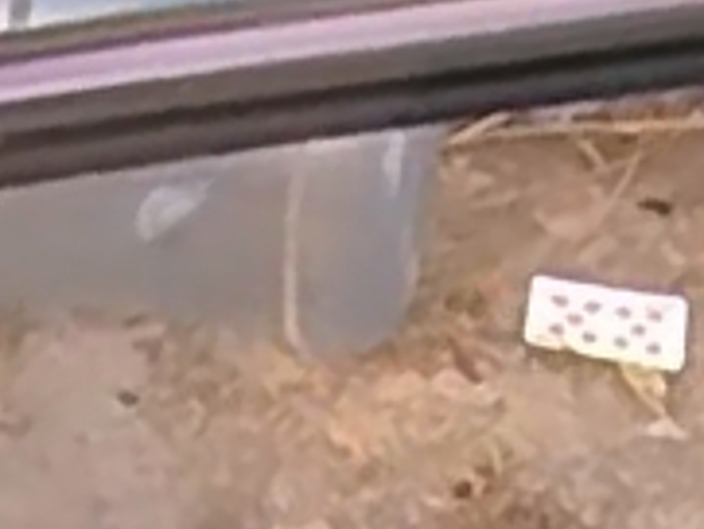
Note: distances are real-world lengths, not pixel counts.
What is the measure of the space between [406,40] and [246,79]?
0.071 meters

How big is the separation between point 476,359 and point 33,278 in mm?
240

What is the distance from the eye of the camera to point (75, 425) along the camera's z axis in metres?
1.110

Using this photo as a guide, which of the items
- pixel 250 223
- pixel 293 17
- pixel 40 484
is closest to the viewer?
pixel 293 17

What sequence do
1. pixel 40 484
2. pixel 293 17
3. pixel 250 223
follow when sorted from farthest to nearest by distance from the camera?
pixel 250 223 → pixel 40 484 → pixel 293 17

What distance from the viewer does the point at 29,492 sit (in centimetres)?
107.7

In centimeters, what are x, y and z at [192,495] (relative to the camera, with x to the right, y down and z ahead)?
(-7.8, 11.4, 107.6)

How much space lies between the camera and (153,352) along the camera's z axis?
3.768ft

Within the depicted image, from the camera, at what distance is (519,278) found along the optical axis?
47.81 inches

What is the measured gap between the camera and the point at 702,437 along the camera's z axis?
112.7cm

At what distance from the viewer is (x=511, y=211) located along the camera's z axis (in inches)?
49.33

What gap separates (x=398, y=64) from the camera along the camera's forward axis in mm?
939

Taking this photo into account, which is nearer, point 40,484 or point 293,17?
point 293,17

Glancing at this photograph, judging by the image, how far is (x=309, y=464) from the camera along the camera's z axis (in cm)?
109.3

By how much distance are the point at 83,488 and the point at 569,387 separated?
0.261 m

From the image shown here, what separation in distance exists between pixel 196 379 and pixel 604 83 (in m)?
0.297

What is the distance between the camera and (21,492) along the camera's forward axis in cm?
107.8

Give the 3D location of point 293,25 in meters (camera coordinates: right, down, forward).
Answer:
(-0.025, -0.101, 0.933)

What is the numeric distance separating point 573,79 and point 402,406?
0.802 feet

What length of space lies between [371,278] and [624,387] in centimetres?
17.9

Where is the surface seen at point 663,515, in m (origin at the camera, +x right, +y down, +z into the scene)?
(0.155, 0.125, 1.084)
